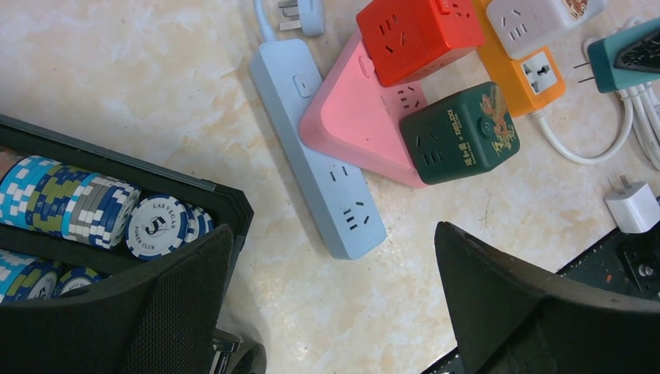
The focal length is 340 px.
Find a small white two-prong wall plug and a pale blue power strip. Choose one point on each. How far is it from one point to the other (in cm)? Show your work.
Small white two-prong wall plug: at (310, 22), depth: about 26.4 cm
Pale blue power strip: at (282, 66), depth: about 24.7 cm
Offset across the image: about 4.5 cm
Depth offset = 26.4 - 24.7 = 1.7 cm
Distance = sqrt(offset across the image^2 + depth offset^2) = sqrt(4.5^2 + 1.7^2) = 4.8 cm
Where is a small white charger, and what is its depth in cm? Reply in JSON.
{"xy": [631, 202], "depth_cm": 35.3}
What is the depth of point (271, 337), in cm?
26.6
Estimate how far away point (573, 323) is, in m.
0.065
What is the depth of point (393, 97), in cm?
26.3
